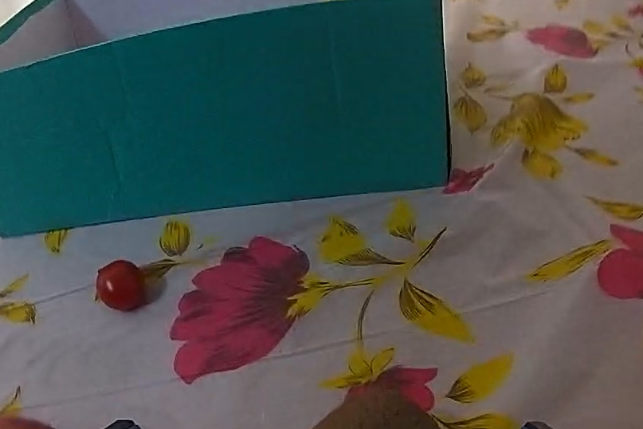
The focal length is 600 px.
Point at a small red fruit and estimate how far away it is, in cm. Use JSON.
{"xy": [119, 283], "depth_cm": 27.0}
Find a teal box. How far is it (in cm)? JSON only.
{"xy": [279, 67], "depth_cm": 26.4}
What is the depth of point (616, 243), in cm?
26.0
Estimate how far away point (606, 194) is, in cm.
29.1
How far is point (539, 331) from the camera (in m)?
0.233
